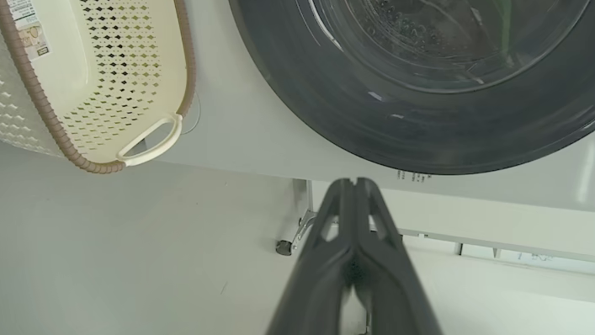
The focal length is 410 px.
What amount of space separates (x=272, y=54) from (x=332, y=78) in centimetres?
7.3

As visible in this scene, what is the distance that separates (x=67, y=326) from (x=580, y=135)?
67.4 cm

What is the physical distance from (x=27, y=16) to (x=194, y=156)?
257mm

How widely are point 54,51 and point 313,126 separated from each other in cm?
31.6

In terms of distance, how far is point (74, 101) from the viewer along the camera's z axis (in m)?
0.531

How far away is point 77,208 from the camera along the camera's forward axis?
1.920 ft

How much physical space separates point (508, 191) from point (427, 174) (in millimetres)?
99

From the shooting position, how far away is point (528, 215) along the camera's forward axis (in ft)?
3.827

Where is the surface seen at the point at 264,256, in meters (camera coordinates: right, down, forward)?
(-0.094, 0.268, 1.291)

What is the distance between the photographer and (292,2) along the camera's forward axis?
44.3 centimetres

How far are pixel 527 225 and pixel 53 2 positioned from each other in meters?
1.258

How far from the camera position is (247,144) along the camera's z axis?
0.569 m

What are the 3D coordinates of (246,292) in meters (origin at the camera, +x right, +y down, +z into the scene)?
(-0.137, 0.345, 1.195)

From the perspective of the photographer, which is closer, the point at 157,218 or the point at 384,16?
the point at 384,16

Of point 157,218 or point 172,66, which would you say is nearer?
point 172,66

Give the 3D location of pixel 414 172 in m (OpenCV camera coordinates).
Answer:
(0.137, 0.006, 0.469)

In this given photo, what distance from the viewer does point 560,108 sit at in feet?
1.269

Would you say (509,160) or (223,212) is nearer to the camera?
(509,160)

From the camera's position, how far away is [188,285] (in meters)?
0.889

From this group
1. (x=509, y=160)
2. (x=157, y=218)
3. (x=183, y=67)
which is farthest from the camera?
(x=157, y=218)

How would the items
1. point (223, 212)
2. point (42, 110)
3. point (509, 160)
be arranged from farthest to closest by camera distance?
point (223, 212) → point (509, 160) → point (42, 110)

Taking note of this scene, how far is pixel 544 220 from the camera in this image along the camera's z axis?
1.168 meters

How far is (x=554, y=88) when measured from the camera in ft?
1.270
